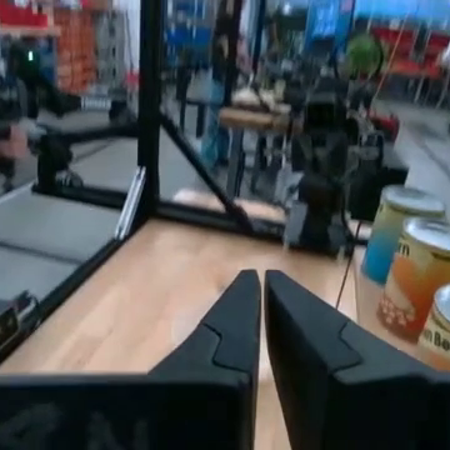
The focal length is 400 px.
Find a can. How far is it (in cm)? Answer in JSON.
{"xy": [440, 248], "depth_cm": 32.7}
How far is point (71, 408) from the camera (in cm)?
3.2
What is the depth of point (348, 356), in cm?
6.1
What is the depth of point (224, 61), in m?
2.344
